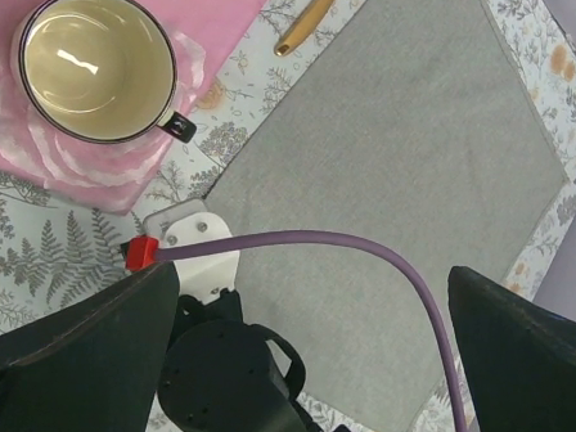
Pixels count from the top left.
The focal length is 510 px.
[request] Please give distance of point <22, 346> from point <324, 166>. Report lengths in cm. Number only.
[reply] 44.9
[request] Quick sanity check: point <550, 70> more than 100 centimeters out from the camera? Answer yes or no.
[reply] no
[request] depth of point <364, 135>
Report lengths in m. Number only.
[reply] 0.539
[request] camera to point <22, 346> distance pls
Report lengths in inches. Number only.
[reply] 3.4
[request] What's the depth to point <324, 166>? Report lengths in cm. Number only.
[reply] 52.2
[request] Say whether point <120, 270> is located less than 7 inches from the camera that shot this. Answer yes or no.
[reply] no
